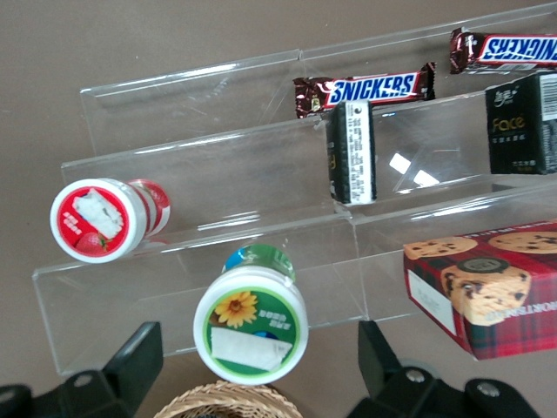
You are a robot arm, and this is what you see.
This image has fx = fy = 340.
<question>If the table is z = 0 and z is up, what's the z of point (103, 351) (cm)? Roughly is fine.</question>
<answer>15</answer>
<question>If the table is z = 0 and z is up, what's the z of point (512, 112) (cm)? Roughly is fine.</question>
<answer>13</answer>
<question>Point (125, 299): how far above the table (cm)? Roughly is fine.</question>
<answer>15</answer>
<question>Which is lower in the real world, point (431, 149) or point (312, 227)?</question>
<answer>point (431, 149)</answer>
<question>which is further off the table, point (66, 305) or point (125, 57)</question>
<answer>point (66, 305)</answer>
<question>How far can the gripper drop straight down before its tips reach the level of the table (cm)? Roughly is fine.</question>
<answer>23</answer>
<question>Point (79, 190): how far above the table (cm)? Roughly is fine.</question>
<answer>17</answer>
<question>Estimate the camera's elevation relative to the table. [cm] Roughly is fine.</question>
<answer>38</answer>
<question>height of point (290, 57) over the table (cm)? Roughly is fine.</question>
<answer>0</answer>
